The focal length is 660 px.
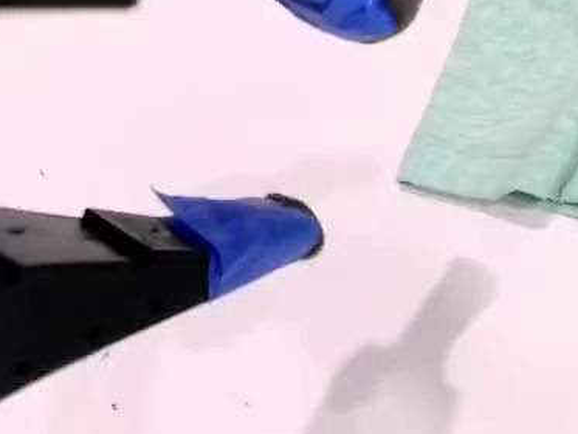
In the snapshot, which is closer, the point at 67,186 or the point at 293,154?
the point at 293,154

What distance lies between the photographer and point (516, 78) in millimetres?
173

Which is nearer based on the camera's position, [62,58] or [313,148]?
[313,148]

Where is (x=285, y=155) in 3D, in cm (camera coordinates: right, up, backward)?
(-0.1, 2.3, -23.7)

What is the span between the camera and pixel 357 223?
205 millimetres

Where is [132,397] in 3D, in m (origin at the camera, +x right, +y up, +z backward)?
(-0.057, -0.075, -0.257)

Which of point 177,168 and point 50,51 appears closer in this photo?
point 177,168

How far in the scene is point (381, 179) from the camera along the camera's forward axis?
7.99 inches

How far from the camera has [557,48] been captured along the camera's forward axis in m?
0.167

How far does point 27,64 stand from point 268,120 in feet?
0.699

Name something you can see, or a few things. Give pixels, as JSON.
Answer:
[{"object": "sleeve hem", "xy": [519, 174]}]

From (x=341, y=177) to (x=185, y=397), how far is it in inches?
3.98

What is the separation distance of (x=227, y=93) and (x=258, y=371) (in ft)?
0.400

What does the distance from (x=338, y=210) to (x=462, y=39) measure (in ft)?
0.219

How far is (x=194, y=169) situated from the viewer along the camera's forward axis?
27.1cm

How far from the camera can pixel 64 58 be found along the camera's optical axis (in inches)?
14.87

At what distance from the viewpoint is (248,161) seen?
25.0 cm

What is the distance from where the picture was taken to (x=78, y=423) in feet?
0.903
